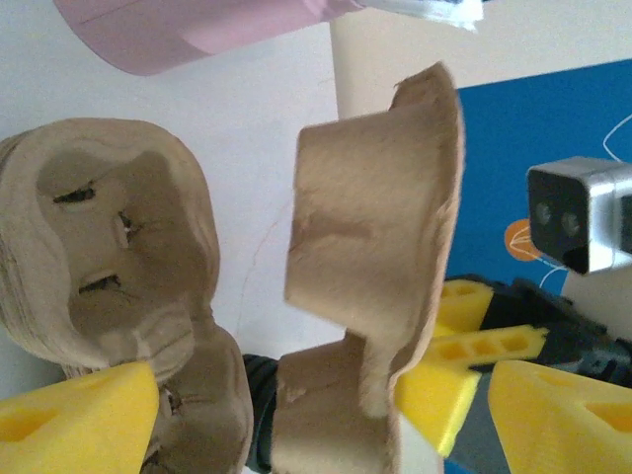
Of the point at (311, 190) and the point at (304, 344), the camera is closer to the point at (311, 190).
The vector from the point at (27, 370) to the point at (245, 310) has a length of 18.8 cm.
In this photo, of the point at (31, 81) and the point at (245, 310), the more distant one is the point at (245, 310).
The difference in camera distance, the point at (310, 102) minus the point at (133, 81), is 25.3 cm.
